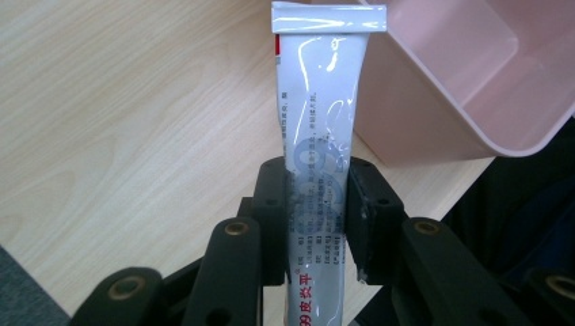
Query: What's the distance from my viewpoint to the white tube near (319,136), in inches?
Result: Approximately 3.6 inches
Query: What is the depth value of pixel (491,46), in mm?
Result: Approximately 304 millimeters
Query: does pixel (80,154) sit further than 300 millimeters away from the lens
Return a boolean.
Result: False
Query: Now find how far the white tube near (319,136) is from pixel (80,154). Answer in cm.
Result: Approximately 23.1 centimeters
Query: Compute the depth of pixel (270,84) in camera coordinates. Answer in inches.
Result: Approximately 10.5 inches
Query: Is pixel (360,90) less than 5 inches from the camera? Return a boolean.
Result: False
